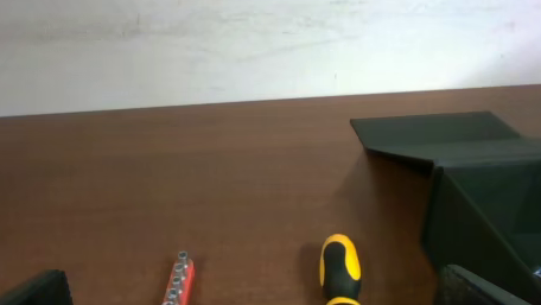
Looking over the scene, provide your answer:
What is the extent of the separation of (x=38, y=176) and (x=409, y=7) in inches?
21.73

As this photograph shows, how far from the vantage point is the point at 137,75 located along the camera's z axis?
1.909ft

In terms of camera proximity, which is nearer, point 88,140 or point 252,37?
point 88,140

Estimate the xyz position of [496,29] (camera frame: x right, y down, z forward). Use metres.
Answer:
(0.345, -0.188, 0.597)

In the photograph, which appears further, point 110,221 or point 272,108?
point 272,108

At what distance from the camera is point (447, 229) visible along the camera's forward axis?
0.295 meters

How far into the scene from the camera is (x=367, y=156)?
0.472 meters

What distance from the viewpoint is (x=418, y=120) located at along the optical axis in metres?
0.547

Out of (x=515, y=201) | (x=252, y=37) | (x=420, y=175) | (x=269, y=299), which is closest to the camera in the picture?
(x=269, y=299)

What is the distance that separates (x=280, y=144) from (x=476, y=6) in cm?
36.5

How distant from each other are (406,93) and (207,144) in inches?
13.42

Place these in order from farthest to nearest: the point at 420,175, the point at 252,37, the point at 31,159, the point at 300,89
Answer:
the point at 300,89 → the point at 252,37 → the point at 31,159 → the point at 420,175

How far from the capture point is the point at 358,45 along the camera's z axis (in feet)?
1.944

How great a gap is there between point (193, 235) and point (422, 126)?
0.348 m

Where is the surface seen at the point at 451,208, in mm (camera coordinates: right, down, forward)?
(134, 41, 290)

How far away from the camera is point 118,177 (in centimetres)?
44.2

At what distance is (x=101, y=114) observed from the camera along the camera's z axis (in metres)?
0.594

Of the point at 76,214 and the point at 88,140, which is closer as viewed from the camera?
the point at 76,214

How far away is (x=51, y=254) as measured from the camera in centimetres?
33.7

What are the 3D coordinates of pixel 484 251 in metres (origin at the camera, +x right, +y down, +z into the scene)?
(0.138, 0.064, 0.253)

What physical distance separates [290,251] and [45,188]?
0.951 ft

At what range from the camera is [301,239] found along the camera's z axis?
13.85 inches

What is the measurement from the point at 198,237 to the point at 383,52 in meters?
0.417
